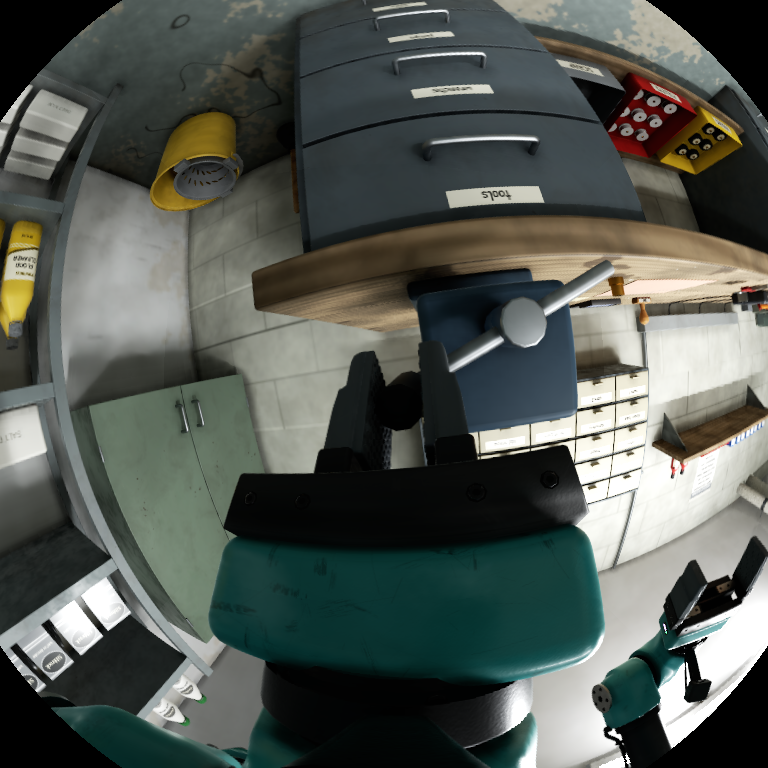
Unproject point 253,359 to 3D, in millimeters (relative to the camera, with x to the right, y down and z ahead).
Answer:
(-529, -99, 1050)

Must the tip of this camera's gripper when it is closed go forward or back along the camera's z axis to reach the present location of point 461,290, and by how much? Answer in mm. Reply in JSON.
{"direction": "forward", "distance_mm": 41}

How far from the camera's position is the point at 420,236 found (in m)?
0.223

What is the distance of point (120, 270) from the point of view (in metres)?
0.681

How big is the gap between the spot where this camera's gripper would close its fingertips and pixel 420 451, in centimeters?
89.0

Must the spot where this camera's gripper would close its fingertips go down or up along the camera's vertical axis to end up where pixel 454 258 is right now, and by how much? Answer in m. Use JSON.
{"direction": "up", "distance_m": 0.106}

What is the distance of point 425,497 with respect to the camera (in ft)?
0.197

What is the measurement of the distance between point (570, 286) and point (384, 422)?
0.406ft

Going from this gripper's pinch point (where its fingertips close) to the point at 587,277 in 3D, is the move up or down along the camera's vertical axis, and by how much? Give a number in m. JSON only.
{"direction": "up", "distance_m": 0.057}

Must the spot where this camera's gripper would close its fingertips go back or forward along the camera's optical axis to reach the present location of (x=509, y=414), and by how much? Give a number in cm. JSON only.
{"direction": "forward", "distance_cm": 4.4}

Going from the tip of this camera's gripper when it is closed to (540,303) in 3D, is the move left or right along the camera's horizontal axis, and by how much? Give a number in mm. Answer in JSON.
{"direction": "right", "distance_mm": 73}

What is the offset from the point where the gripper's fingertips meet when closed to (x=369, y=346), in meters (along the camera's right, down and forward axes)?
(-0.059, -0.126, 0.826)

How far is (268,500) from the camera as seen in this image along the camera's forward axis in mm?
68

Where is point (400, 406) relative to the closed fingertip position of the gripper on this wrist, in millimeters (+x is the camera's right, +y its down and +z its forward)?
(-4, 11, -30)

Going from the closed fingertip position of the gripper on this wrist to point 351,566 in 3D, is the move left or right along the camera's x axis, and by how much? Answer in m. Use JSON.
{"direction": "left", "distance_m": 0.017}

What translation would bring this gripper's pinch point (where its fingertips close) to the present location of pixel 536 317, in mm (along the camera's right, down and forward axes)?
(66, -30, -9)

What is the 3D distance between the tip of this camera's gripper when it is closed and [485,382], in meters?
0.072

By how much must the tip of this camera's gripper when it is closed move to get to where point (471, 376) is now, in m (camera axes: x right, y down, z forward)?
(0.047, -0.002, 0.046)
